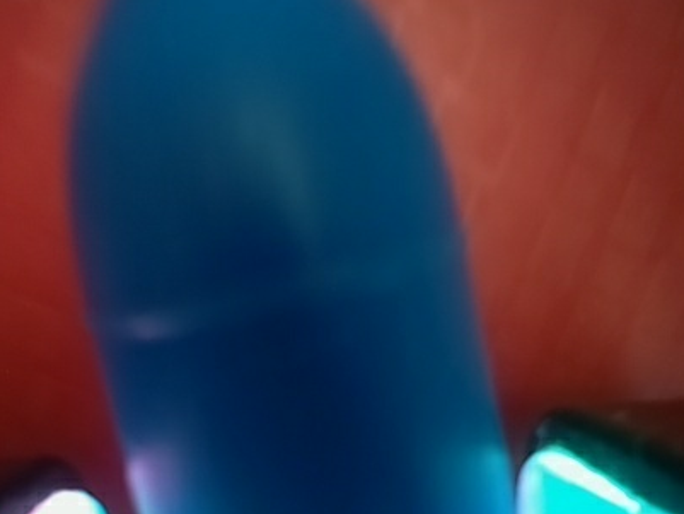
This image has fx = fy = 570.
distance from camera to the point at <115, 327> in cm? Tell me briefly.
Estimated at 6.9 centimetres.
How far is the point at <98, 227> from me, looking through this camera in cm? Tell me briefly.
That's 6.8 centimetres.
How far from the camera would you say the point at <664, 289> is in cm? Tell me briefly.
I'd say 7.6 centimetres.
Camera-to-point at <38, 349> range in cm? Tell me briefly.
Estimated at 6.9 centimetres.
